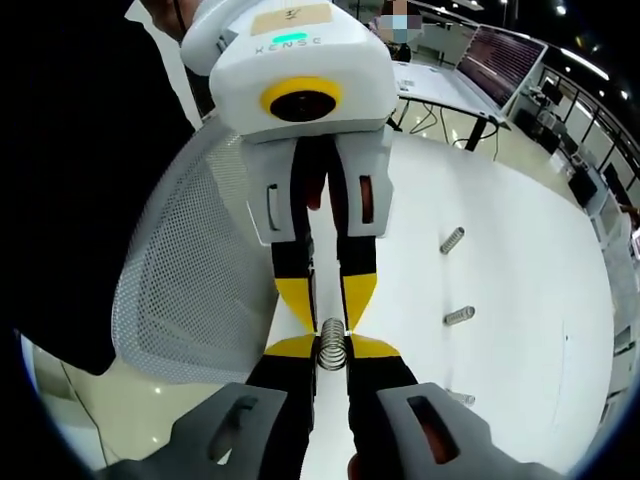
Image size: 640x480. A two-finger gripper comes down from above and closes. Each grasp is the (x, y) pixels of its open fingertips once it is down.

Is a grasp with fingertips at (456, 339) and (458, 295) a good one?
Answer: Yes

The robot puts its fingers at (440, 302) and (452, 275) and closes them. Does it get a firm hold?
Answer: No

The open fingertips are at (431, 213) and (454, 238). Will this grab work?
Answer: No

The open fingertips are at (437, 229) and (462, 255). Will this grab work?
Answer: Yes

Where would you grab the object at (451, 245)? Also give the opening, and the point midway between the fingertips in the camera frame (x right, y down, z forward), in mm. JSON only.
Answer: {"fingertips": [[437, 228], [464, 256]], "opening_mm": 59, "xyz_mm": [177, -3, 267]}

